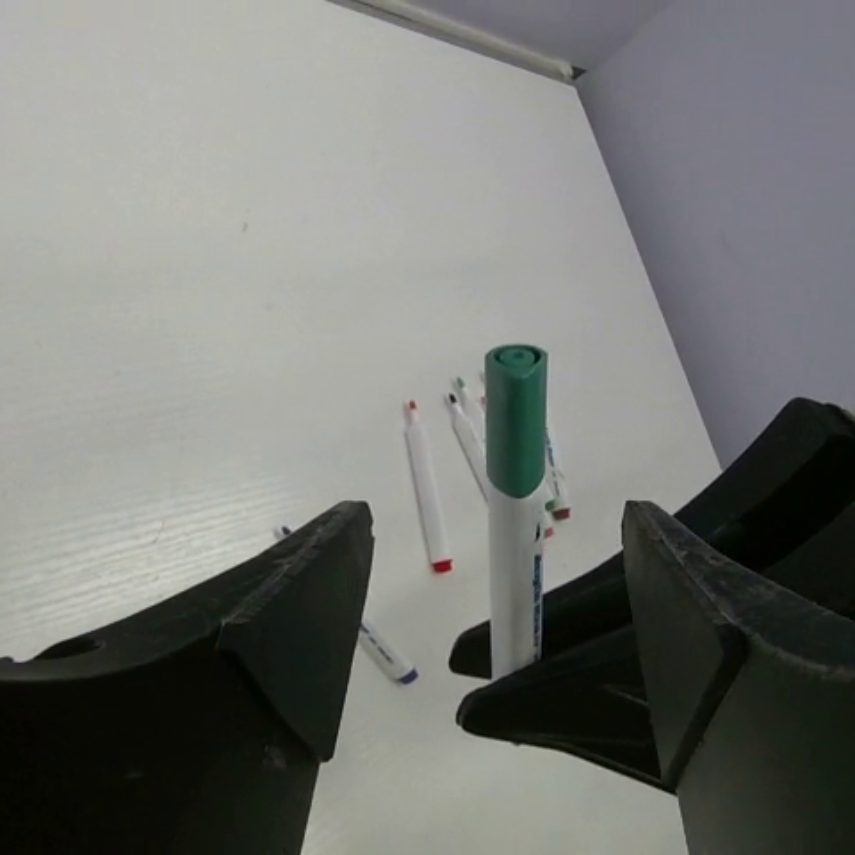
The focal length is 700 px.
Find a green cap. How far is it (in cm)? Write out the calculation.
Position in the image: (515, 366)
Edge pixels: (487, 422), (544, 422)
Size in pixels = 544 - 487 = 57 px
Actual size ~ 1.1 cm
Depth = focal length * actual size / size in pixels = 700 * 1.1 / 57 = 13.5 cm
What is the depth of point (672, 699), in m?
0.105
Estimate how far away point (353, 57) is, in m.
0.519
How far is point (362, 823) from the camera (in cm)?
34.8
